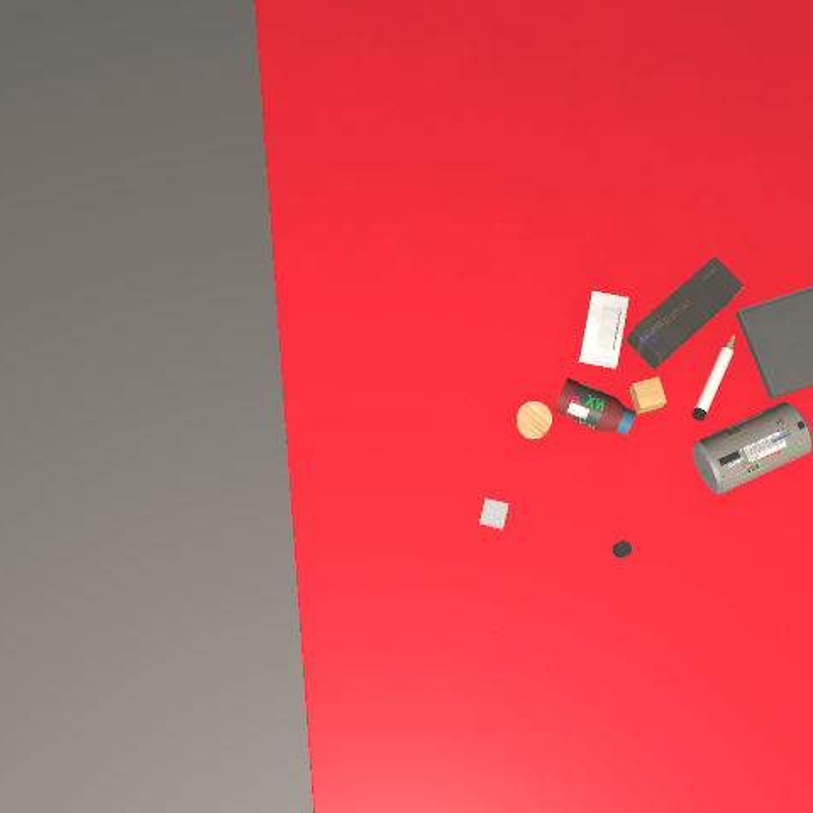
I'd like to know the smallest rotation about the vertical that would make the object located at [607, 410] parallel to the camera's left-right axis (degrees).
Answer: roughly 24°
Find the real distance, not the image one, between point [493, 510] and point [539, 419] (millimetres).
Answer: roughly 121mm
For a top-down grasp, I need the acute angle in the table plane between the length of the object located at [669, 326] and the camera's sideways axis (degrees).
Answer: roughly 41°
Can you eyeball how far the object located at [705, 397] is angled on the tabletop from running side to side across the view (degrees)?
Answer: roughly 63°
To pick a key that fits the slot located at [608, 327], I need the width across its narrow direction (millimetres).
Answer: roughly 22mm
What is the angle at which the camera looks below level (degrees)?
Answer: roughly 77°
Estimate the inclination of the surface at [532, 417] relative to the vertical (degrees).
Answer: roughly 90°
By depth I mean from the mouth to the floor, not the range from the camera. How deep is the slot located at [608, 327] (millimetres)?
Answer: roughly 17mm
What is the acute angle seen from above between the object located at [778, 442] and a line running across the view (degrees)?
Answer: roughly 23°
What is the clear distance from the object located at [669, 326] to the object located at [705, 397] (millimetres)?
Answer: roughly 33mm
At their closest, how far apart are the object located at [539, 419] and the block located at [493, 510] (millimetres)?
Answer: roughly 85mm
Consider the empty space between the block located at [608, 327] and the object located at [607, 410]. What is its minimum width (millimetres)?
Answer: roughly 30mm
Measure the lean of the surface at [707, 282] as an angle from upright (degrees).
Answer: roughly 90°
